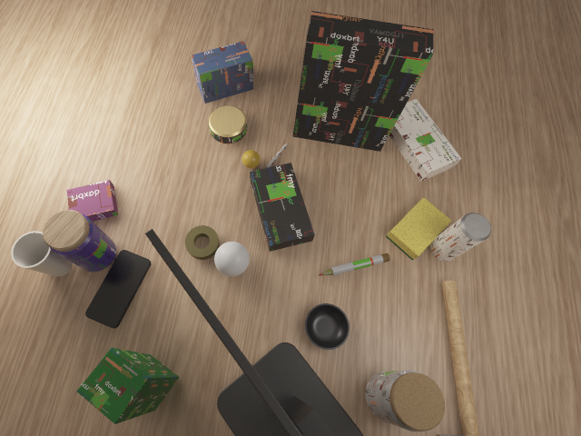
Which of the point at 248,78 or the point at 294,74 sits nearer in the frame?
the point at 248,78

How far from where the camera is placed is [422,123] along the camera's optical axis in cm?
86.4

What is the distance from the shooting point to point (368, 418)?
66.1 cm

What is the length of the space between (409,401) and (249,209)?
45.2 cm

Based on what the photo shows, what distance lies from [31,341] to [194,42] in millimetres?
777

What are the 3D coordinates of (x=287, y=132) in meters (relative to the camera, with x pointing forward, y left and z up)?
(0.876, 0.008, 0.199)

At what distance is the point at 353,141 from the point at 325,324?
1.325 ft

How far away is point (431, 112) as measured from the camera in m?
0.928

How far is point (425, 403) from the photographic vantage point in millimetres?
547

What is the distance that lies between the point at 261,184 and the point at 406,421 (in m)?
0.479

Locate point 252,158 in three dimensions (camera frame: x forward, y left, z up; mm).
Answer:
(799, 81, 127)

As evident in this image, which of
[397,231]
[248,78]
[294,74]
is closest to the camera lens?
[397,231]

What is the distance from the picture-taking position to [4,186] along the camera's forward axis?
30.31 inches

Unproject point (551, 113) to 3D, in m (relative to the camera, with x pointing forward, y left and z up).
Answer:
(0.952, -0.628, 0.252)

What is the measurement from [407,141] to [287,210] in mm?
314

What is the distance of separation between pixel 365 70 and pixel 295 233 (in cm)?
32.0

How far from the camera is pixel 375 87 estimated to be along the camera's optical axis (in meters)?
0.696

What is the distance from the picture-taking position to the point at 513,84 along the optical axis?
3.213 feet

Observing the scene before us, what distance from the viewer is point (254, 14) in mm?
1013

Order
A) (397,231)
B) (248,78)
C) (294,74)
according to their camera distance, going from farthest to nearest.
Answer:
(294,74) > (248,78) > (397,231)

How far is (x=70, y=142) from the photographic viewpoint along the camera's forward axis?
2.699 feet
